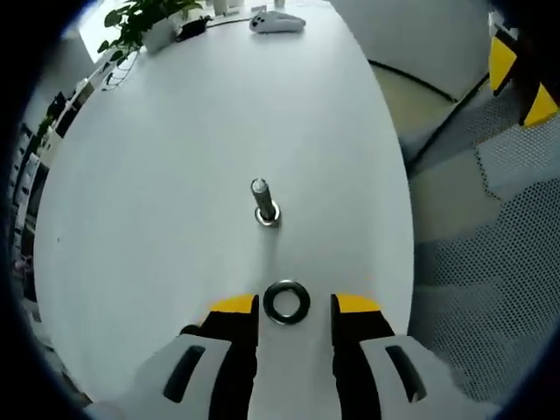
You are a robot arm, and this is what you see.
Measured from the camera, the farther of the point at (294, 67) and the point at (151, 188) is the point at (294, 67).
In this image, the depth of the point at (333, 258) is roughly 146 millimeters.
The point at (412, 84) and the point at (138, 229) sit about 2446 millimeters from each other.
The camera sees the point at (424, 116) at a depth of 1191 millimeters.
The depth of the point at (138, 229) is 149 millimeters.
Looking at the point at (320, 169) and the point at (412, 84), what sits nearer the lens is the point at (320, 169).
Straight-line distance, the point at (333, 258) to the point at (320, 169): 81 millimeters.
